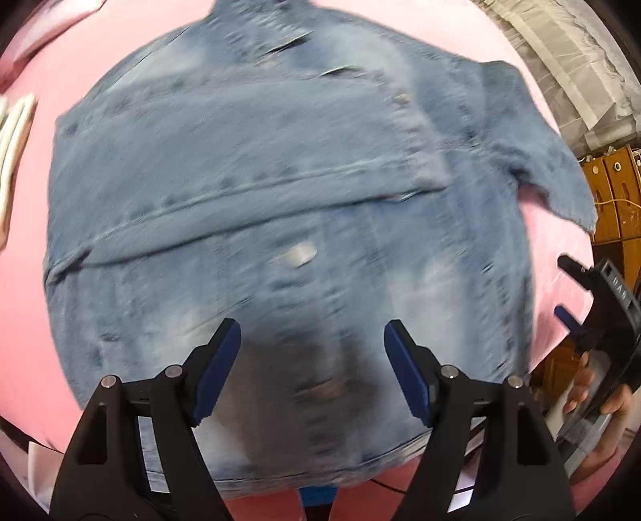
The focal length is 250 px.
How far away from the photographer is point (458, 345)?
0.160 metres

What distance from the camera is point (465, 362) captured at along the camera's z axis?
155 mm
